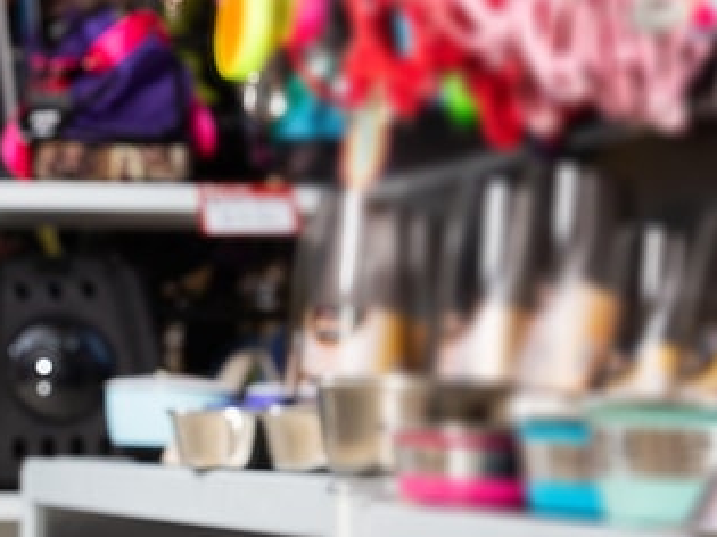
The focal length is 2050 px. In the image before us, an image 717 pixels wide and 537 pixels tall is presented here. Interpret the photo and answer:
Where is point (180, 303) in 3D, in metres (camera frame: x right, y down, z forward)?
(-0.42, 0.08, 4.84)

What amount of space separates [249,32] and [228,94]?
2662 mm

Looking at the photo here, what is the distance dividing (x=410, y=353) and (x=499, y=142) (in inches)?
7.8

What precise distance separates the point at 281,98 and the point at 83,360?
8.64 ft

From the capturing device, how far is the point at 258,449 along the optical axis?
9.29 feet

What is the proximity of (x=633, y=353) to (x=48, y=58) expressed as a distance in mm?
3665

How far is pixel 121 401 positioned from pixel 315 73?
6.50 feet

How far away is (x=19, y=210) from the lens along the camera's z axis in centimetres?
439

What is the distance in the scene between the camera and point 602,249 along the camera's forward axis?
3.90ft

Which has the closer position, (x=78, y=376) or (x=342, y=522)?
(x=342, y=522)

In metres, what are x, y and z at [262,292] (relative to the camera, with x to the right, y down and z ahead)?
(-0.22, 0.06, 4.79)

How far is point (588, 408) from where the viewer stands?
1.25m

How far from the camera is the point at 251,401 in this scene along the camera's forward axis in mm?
2895

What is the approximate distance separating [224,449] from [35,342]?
1.55 metres

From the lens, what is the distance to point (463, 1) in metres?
1.30

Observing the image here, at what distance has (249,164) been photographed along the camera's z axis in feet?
15.1

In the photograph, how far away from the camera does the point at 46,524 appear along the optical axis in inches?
146

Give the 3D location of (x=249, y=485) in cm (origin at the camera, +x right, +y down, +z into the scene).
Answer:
(-14, 29, 269)

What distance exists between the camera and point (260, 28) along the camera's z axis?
6.05 feet
